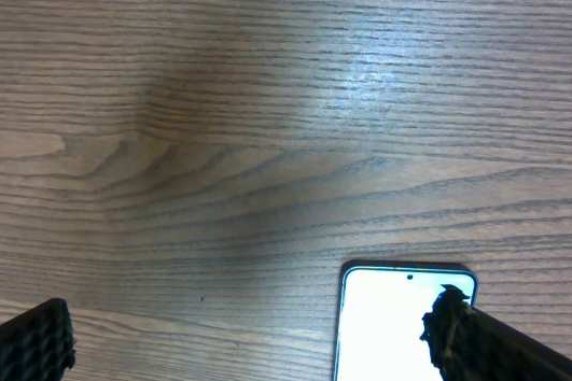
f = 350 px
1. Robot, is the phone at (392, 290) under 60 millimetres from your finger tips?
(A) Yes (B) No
B
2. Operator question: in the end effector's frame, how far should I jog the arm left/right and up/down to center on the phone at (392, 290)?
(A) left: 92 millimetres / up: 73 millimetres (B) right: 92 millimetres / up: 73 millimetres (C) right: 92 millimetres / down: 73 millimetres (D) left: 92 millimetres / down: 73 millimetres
C
